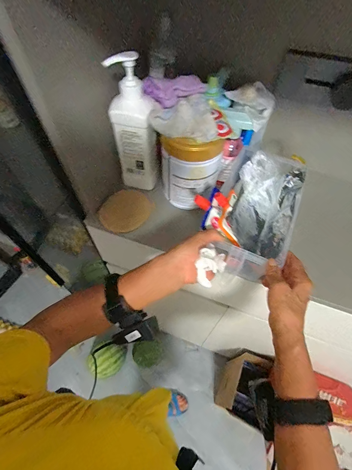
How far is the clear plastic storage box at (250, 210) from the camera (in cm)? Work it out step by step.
Endpoints: (257, 150), (257, 282)
Real size: about 26.4 cm
Apparent size = 282 - 150 = 132 px
Focal length: about 240 px
Depth = focal length * real size / apparent size = 240 * 26.4 / 132 = 48.0 cm
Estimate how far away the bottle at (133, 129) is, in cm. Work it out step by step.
Endpoints: (124, 51), (143, 190)
Real size: about 29.6 cm
Apparent size = sqrt((143 - 124)^2 + (190 - 51)^2) = 140 px
Depth = focal length * real size / apparent size = 240 * 29.6 / 140 = 50.7 cm
